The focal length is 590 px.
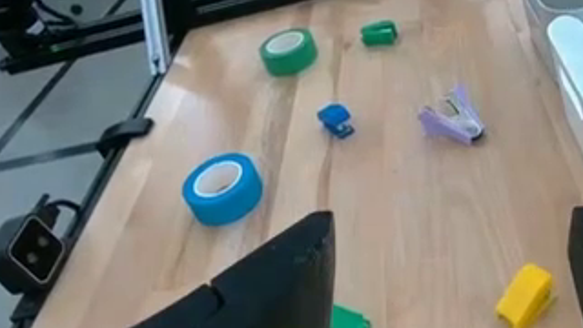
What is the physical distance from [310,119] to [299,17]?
0.776 feet

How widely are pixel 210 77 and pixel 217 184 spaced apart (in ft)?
0.782

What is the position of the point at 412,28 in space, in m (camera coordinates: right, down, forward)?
(0.136, -0.152, 0.637)

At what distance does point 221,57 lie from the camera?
744mm

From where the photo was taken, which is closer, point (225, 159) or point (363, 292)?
point (363, 292)

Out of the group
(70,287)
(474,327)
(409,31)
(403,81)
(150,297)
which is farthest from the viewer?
(409,31)

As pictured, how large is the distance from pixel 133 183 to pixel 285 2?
1.118 feet

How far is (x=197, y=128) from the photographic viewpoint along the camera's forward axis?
0.629 meters

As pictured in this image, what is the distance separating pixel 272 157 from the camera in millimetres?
547

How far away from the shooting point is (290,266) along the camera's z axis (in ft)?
0.264

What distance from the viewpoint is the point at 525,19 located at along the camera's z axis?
57.4 centimetres

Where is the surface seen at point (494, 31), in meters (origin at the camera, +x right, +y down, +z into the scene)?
(0.211, -0.137, 0.577)

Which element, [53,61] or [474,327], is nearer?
[474,327]

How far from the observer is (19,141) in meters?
2.779

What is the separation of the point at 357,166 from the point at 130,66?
8.908ft

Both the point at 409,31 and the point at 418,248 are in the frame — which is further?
the point at 409,31

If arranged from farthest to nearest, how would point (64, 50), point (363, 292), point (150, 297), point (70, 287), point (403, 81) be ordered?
1. point (64, 50)
2. point (403, 81)
3. point (70, 287)
4. point (150, 297)
5. point (363, 292)

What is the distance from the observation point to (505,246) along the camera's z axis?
0.376 meters

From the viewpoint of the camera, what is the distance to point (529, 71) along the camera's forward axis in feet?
1.664

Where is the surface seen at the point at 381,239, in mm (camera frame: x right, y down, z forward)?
(66, 54, 422)

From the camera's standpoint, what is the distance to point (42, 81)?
10.652 feet

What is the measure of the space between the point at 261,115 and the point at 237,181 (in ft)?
0.429

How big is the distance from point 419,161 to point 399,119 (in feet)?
0.211
